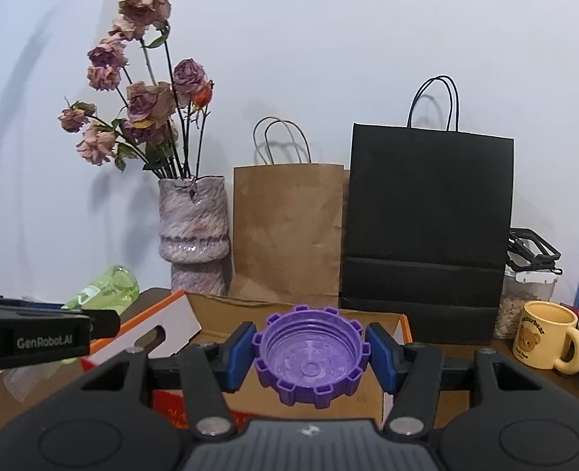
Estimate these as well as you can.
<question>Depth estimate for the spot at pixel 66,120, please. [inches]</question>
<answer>20.7 in</answer>
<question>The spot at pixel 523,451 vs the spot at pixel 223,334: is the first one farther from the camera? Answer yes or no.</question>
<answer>no</answer>
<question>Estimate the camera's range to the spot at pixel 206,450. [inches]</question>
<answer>1.8 in</answer>
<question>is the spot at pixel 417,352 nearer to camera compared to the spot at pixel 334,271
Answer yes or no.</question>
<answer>yes</answer>
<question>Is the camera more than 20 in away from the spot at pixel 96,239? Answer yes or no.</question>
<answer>yes</answer>
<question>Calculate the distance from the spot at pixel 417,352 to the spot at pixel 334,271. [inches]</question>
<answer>17.4 in</answer>
